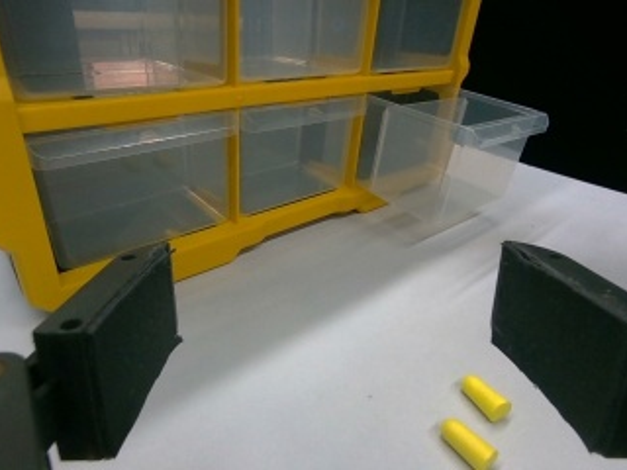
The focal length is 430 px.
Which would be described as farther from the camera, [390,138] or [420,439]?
[390,138]

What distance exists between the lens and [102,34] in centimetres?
20.6

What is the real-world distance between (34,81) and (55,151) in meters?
0.034

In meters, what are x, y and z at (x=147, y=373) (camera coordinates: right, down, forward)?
(-0.030, 0.025, 0.076)

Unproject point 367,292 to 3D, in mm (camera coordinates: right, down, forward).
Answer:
(37, 40, 292)

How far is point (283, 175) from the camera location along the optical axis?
32.9 cm

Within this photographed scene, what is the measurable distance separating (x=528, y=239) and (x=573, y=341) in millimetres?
349

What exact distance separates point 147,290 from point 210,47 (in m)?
0.210

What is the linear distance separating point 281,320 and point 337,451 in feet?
0.292

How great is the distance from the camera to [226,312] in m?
0.259

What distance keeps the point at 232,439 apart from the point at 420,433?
8.7 cm

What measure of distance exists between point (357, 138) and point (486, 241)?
145 millimetres

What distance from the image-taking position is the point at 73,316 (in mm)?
60

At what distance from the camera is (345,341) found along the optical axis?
0.249m

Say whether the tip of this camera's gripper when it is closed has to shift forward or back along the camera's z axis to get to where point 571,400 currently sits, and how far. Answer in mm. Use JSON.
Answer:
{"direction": "back", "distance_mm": 39}

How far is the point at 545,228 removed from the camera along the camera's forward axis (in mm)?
410

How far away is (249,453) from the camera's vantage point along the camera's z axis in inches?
7.19

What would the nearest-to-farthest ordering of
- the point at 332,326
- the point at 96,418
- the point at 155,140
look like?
the point at 96,418, the point at 155,140, the point at 332,326

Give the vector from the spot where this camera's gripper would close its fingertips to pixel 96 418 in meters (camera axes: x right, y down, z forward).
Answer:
(-0.038, 0.019, -0.053)

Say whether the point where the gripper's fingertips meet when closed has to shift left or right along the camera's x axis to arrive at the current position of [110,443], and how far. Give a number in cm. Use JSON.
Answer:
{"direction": "left", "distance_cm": 3.7}

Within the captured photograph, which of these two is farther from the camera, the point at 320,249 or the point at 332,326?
the point at 320,249

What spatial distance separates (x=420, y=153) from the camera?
0.316m

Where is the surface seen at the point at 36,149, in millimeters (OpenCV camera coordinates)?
(-129, -40, 193)

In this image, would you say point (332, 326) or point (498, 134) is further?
point (498, 134)

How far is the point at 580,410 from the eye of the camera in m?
0.073

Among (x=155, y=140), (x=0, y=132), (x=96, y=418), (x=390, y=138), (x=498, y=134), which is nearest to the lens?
(x=96, y=418)

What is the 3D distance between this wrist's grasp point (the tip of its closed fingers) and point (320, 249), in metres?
0.221
